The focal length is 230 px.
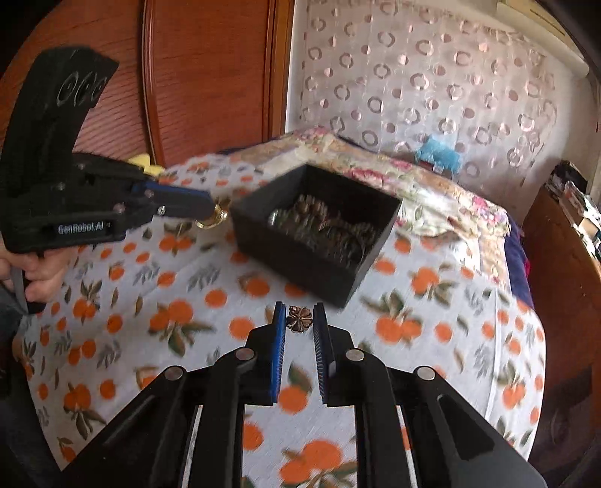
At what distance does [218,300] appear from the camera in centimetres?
19.5

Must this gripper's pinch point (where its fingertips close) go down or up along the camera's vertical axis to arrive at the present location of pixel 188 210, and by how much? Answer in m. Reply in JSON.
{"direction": "up", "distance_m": 0.065}

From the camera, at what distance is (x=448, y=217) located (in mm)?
843

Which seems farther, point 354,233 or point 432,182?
point 432,182

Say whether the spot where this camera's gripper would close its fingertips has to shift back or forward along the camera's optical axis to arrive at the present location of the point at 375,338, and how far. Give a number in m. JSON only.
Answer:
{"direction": "forward", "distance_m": 0.048}

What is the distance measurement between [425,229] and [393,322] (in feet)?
2.31

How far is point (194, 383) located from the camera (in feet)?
0.21

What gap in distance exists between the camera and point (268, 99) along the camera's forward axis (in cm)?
111.7

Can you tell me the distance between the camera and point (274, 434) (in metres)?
0.12

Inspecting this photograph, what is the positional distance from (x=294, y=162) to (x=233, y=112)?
1.385 feet

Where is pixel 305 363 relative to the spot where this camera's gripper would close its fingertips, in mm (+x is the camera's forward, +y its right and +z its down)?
(32, 4, 47)

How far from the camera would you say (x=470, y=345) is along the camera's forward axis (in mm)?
166

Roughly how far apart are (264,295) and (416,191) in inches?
40.36

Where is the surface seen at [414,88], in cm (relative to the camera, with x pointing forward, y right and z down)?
(131.5, 91.3, -129.9)

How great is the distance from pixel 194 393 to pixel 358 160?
1.27m

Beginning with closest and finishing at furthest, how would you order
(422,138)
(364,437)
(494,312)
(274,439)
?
1. (364,437)
2. (274,439)
3. (494,312)
4. (422,138)

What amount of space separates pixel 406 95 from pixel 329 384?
80.63 inches

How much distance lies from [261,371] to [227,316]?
12.3 cm

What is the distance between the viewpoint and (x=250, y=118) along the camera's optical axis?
1.10m

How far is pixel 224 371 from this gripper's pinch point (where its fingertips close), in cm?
6.7

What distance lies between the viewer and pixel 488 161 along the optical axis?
1278mm

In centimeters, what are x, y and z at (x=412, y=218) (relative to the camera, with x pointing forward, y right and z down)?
(80.6, 43.5, -13.3)

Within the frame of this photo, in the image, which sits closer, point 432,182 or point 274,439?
point 274,439

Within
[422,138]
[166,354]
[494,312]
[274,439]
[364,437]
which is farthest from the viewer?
[422,138]

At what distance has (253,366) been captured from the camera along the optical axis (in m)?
0.07

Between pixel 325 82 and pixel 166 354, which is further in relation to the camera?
pixel 325 82

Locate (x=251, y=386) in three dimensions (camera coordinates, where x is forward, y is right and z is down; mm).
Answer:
(68, -16, 45)
